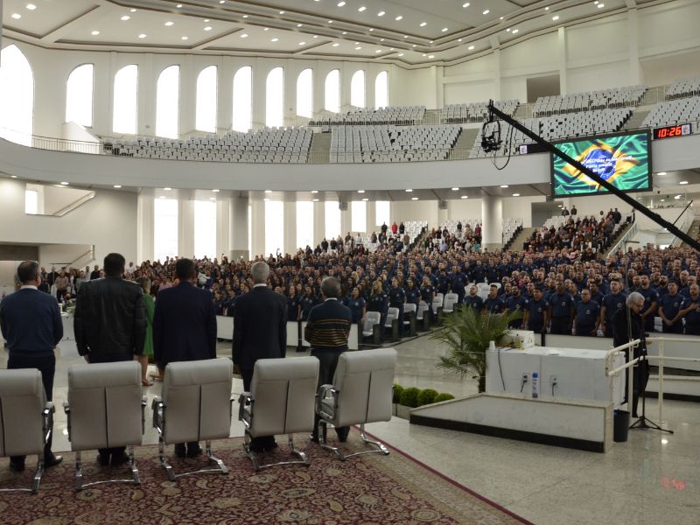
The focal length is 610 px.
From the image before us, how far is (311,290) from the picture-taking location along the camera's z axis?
45.3 ft

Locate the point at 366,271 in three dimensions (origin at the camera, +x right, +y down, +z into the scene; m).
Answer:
(0.48, 0.28, 18.27)

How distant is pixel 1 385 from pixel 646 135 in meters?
21.6

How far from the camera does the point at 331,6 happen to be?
96.4 feet

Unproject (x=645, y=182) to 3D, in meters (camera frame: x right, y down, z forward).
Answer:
(10.16, -2.75, 21.00)

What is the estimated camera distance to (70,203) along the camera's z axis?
28946 mm

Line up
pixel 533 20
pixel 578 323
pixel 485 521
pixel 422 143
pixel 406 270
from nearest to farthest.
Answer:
pixel 485 521, pixel 578 323, pixel 406 270, pixel 422 143, pixel 533 20

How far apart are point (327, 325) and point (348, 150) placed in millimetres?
22031

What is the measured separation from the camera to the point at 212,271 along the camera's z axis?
21.6 metres

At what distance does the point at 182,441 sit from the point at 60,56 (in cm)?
3094

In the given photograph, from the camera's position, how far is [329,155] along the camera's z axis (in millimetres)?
26415

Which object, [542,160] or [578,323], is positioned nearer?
[578,323]

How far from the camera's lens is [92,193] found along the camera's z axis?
28.2 m

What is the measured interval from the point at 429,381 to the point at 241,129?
28572mm

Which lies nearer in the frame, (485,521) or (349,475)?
(485,521)

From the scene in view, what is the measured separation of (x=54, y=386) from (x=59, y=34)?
25.1 meters

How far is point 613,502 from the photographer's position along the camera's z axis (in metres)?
4.38

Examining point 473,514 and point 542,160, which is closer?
point 473,514

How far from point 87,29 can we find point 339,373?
29458 mm

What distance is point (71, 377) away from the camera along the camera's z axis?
14.5 feet

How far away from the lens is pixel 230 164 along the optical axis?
25.6 m

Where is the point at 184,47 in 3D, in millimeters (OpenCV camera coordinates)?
(-9070, -11746, 33141)

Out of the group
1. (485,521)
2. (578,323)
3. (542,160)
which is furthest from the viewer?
(542,160)
